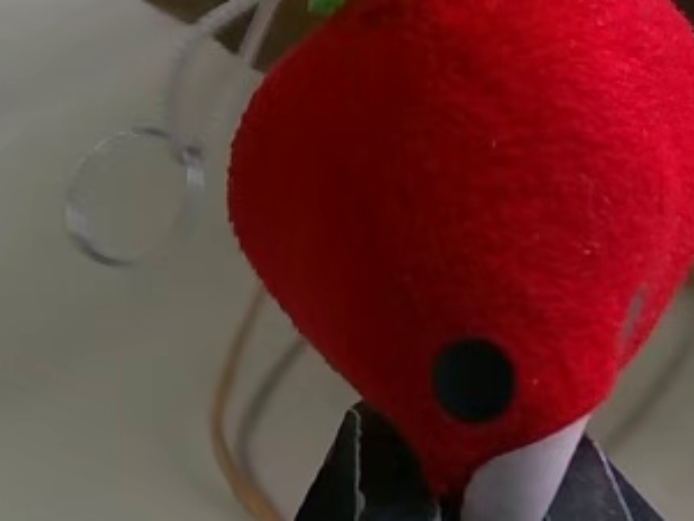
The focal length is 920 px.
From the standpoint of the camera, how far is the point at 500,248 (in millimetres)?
61

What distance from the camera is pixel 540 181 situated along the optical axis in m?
0.061

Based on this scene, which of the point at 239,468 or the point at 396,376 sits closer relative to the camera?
the point at 396,376

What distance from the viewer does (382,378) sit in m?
0.067

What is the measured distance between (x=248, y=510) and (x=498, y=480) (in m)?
0.131

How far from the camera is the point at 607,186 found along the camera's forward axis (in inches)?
2.43

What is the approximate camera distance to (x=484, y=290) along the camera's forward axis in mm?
62

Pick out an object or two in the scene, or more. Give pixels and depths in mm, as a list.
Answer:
- red plush toy [484, 191]: 61 mm

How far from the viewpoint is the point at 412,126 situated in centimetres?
6.2

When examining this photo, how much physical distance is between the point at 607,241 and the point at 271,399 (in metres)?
0.148

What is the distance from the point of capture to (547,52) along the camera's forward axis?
0.202 ft

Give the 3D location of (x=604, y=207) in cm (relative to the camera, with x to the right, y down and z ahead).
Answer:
(1.8, -0.4, 6.2)

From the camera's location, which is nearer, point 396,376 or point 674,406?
point 396,376

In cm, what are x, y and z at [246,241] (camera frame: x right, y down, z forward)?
(-0.8, -0.1, 7.4)

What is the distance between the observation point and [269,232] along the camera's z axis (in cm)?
7.1

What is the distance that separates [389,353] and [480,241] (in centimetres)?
1.1

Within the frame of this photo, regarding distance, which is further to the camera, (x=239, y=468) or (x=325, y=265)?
(x=239, y=468)
